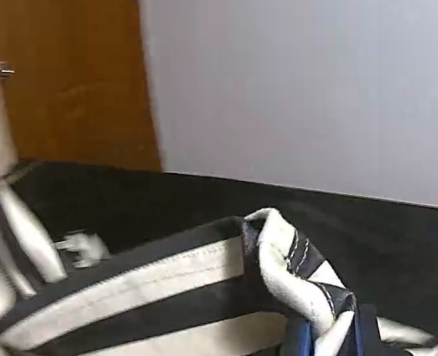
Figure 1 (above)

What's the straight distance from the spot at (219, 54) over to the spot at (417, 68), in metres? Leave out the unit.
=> 0.85
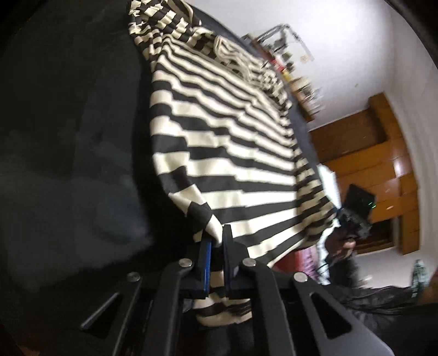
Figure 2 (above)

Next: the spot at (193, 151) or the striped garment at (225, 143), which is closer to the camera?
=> spot at (193, 151)
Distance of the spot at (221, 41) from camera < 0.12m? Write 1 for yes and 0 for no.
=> 0
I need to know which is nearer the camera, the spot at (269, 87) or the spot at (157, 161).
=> spot at (157, 161)
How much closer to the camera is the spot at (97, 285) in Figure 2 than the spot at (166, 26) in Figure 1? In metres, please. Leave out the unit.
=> 1.73
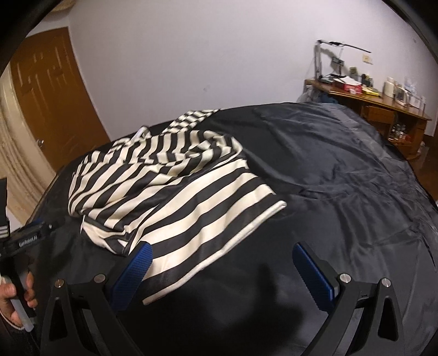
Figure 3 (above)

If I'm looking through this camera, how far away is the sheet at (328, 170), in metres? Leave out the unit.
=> 0.21
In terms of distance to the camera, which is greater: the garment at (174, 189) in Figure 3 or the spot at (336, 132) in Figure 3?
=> spot at (336, 132) in Figure 3
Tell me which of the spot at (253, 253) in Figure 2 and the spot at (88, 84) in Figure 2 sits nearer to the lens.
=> spot at (88, 84) in Figure 2
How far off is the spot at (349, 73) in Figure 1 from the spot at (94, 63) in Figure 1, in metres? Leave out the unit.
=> 1.03
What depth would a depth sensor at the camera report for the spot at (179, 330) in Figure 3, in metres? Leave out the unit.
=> 0.12
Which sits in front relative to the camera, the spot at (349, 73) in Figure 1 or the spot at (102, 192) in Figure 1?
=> spot at (102, 192) in Figure 1
